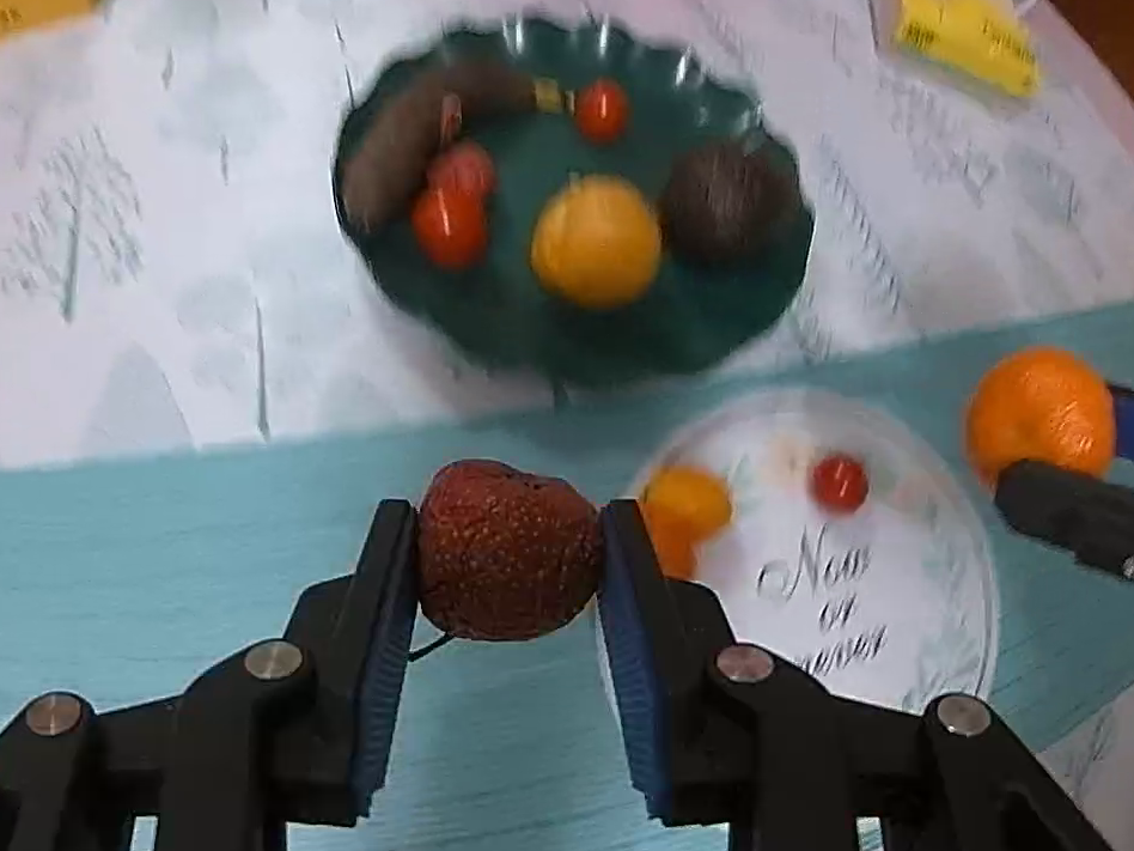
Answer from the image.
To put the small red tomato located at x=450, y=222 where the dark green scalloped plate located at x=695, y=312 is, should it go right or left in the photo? Right.
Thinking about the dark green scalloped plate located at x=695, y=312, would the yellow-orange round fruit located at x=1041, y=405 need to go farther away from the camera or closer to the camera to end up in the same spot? Farther.
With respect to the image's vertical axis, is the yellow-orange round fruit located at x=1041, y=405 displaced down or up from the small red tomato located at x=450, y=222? Down.
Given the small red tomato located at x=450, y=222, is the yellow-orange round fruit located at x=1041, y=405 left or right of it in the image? Right.
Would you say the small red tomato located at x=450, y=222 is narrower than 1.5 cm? No.
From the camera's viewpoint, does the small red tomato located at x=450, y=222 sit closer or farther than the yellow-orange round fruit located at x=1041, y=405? Farther.
